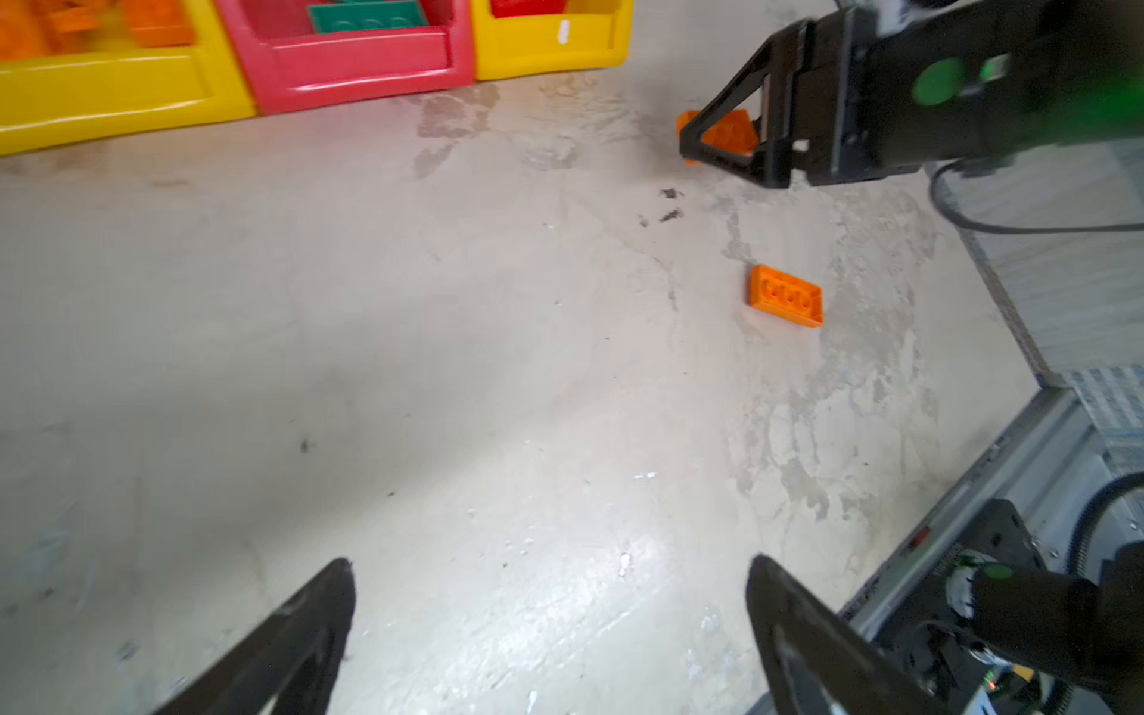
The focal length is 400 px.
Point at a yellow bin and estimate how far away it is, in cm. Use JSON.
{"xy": [581, 38], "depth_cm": 27.3}
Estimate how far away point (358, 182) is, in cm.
24.0
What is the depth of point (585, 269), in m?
0.277
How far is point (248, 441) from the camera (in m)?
0.194
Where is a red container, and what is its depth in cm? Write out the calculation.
Pixel: (304, 68)
Edges: (238, 56), (473, 56)
Size in pixels = 473 − 238 = 235 px
Physical size ≈ 11.8 cm
Distance from the camera = focal length × physical size ÷ size in pixels = 400 × 11.8 ÷ 235 = 20.1 cm
